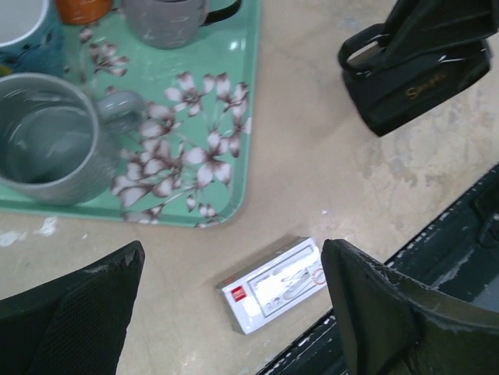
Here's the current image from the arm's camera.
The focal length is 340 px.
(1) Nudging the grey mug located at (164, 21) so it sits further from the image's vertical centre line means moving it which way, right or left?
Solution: Left
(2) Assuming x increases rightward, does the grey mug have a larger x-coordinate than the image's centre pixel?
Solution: No
